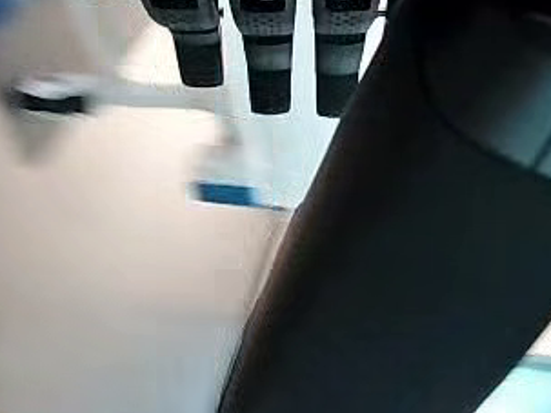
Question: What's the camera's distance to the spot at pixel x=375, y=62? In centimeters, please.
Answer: 6.1

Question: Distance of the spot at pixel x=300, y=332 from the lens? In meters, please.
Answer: 0.070

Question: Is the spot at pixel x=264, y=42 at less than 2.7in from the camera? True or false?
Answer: False

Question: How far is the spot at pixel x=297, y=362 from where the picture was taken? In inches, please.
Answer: 2.9

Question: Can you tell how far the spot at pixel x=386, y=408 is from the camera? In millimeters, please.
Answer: 73

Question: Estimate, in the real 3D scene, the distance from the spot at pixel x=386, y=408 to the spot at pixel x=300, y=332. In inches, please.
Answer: 0.6

